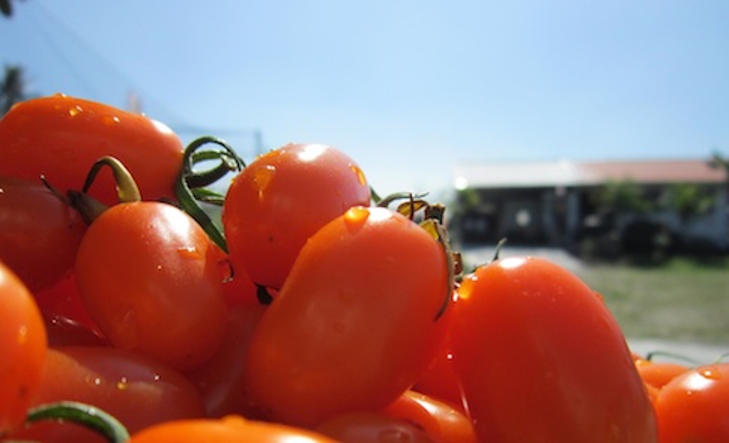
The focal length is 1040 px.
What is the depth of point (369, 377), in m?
0.17
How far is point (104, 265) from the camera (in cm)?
16.8
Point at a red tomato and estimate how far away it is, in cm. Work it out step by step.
Position in the image: (350, 319)
Endpoints: (271, 418), (424, 230)
Span in the image = √((424 - 271)² + (418 - 230)²) = 242 px
Actual span ≈ 3.9 cm
Depth = focal length × actual span / span in the image = 1040 × 3.9 / 242 = 16.8 cm
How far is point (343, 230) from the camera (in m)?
0.17
